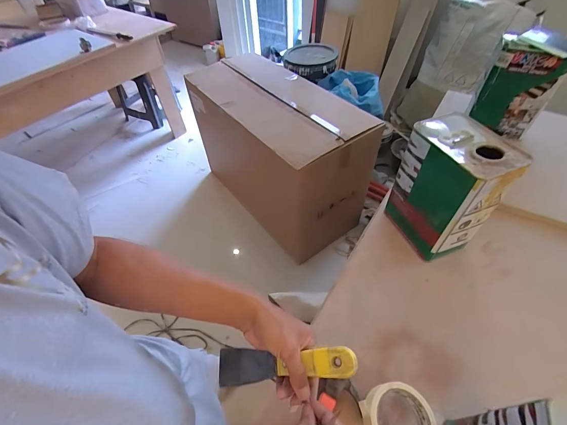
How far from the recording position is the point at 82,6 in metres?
1.586

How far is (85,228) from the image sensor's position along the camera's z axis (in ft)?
1.068

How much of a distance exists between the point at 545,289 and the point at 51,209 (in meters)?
0.756

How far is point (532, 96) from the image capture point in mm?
715

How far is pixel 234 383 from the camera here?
405 mm

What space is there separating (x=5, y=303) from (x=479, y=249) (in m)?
0.694

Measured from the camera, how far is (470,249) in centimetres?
58.9

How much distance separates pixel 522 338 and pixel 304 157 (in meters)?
0.736

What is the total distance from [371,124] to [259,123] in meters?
0.450

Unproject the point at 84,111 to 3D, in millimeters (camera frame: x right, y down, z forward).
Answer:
(-1630, -825, 2340)

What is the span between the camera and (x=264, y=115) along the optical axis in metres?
1.242

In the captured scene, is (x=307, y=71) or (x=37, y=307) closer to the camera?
(x=37, y=307)

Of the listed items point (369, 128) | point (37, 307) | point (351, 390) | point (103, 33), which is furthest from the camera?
point (103, 33)

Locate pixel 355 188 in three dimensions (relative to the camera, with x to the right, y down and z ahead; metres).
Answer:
(0.305, -0.103, 1.256)

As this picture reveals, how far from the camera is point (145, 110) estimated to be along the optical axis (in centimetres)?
219.7

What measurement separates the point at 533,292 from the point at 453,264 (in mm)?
131

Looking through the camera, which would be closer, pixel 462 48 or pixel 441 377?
pixel 441 377

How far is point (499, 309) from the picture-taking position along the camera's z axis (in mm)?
519

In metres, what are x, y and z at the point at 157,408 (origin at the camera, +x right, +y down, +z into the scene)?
(-0.125, 0.193, 0.284)

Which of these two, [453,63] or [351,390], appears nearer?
[351,390]

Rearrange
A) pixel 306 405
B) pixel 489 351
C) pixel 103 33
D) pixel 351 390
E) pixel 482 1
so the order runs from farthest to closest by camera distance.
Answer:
1. pixel 103 33
2. pixel 482 1
3. pixel 489 351
4. pixel 351 390
5. pixel 306 405

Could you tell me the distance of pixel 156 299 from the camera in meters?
0.369
